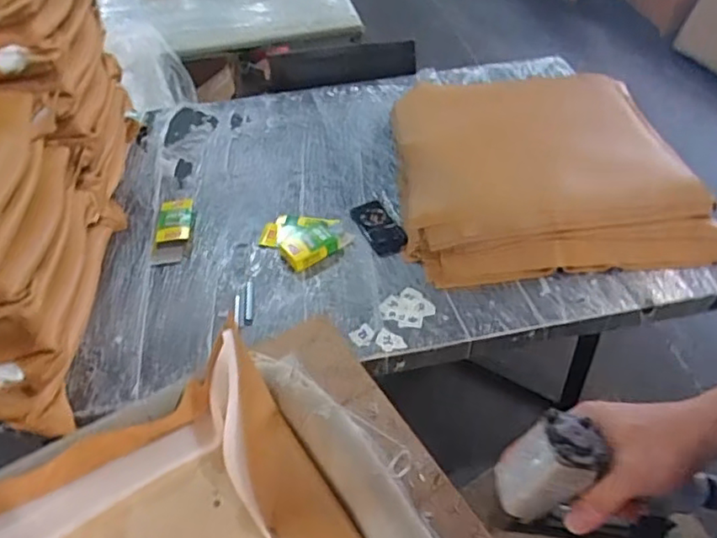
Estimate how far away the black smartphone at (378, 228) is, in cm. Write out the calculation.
Edges: (363, 203), (397, 254)
True span across the view ≈ 14.2 cm
Apparent span = √((397 − 363)² + (254 − 203)²) = 61 px
Focal length ≈ 600 px
Depth = focal length × true span ÷ apparent span = 600 × 14.2 ÷ 61 = 139.7 cm
